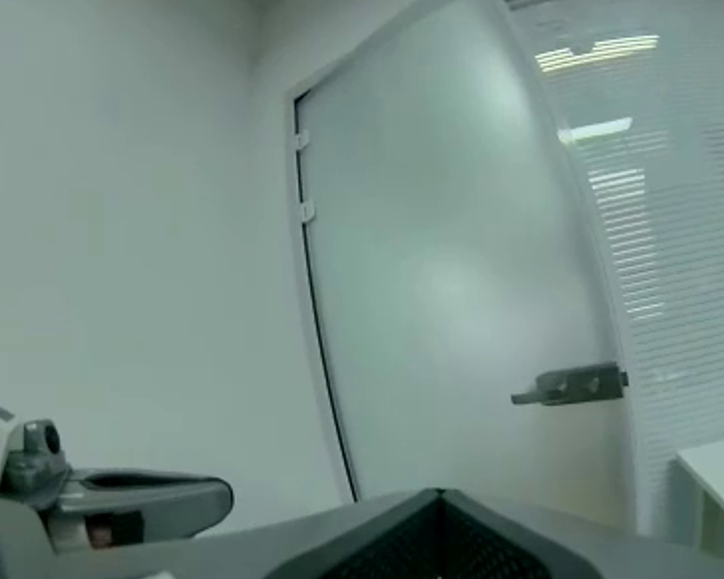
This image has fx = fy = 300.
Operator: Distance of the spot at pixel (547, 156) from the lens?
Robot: 72.3 cm.
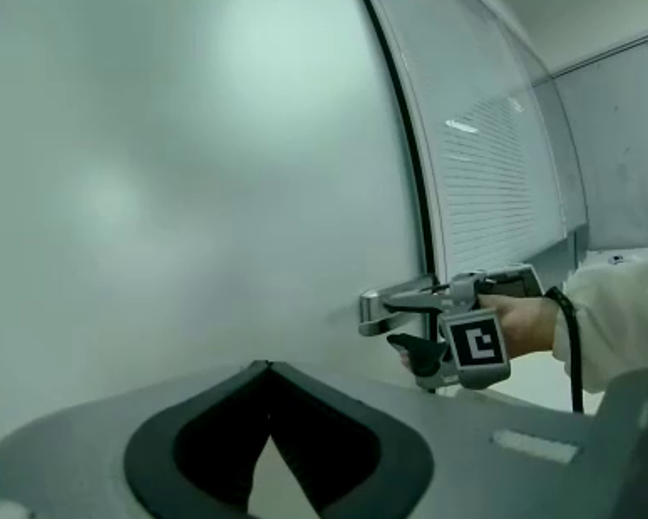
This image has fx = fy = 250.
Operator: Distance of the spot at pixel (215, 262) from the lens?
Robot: 31.1 cm.
